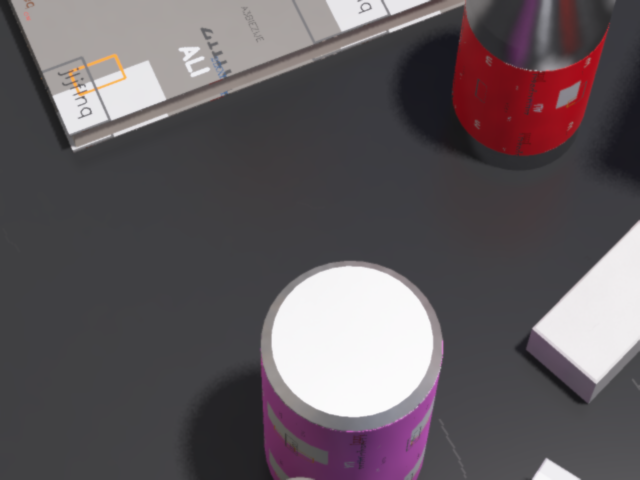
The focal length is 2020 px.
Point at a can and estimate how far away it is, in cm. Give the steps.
Location: (349, 375)
Edges: (261, 370), (439, 370)
Size in pixels = 439 - 261 = 178 px
Real size ~ 6.4 cm
Depth = focal length * real size / size in pixels = 2020 * 6.4 / 178 = 72.6 cm
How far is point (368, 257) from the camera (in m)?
0.875
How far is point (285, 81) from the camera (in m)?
0.910
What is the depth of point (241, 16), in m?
0.904
